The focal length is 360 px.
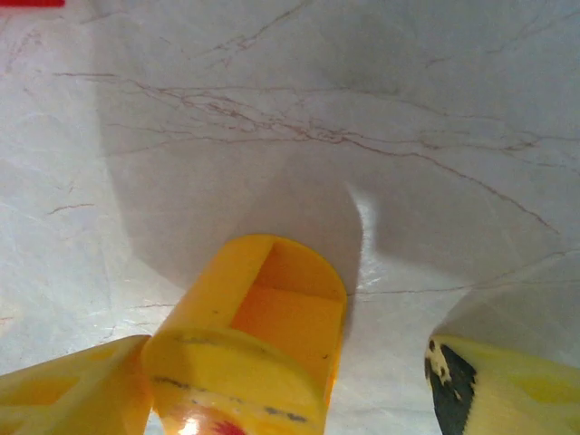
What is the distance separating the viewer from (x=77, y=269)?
0.376 feet

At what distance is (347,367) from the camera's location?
102 mm

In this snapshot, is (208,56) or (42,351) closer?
(208,56)

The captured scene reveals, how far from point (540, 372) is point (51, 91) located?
0.122m

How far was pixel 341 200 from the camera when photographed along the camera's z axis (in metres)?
0.077

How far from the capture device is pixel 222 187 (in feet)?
0.273

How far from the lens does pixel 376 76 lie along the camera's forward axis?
0.206ft

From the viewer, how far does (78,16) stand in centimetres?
7.2

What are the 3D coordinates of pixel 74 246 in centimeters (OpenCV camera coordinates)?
(-6.5, 0.8, 10.9)

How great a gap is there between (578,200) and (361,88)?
0.145 ft

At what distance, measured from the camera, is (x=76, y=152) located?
3.55 inches

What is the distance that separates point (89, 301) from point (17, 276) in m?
0.030

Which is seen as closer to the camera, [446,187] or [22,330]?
[446,187]

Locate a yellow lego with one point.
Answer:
(249, 335)

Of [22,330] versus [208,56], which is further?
[22,330]

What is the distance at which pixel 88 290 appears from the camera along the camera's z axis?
119 mm

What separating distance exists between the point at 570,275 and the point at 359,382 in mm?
61

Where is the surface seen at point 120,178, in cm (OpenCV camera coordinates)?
(-4.2, -1.0, 9.1)
